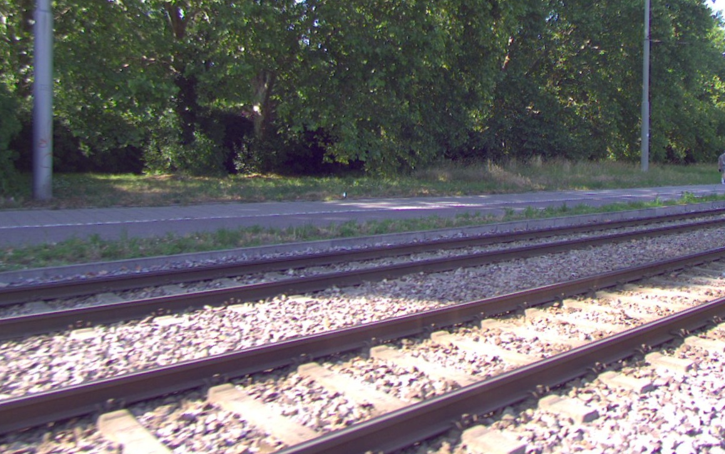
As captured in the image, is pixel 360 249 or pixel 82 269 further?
pixel 360 249

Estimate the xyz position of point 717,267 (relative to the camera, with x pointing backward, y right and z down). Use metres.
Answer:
(-8.25, 4.75, 0.52)

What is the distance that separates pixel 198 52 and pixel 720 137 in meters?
69.3

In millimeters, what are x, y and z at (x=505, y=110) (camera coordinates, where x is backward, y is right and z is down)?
(-35086, 8231, -6432)

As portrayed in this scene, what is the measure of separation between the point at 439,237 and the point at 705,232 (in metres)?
4.99

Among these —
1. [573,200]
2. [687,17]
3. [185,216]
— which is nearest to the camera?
[185,216]

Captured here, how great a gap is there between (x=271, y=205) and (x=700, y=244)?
27.5ft

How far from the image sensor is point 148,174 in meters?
20.5

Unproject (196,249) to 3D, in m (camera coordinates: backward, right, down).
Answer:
(-8.41, -2.20, 0.28)

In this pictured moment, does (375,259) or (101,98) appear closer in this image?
(375,259)

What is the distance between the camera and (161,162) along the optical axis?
2059 centimetres

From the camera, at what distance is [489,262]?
8.05 meters

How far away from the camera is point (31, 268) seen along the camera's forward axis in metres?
7.13

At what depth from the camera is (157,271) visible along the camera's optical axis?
22.7ft

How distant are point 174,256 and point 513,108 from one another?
3031 centimetres

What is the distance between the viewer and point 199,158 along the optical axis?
2072 centimetres

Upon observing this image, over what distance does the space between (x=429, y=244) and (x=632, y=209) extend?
8.33 metres

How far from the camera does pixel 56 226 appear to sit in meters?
9.77

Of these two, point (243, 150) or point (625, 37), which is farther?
point (625, 37)

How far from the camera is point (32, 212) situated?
11386mm

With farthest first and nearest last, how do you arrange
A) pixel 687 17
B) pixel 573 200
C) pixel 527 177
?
1. pixel 687 17
2. pixel 527 177
3. pixel 573 200

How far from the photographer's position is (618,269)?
728 centimetres

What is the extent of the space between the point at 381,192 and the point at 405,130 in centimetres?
1322
